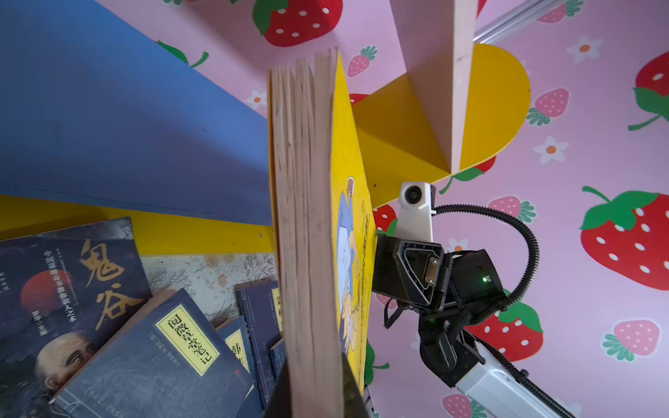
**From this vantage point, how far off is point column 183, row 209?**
25 centimetres

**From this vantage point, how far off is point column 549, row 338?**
62 centimetres

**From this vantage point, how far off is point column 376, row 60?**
72 centimetres

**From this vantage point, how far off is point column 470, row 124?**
45 centimetres

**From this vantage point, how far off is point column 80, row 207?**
28 centimetres

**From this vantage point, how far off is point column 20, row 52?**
17 centimetres

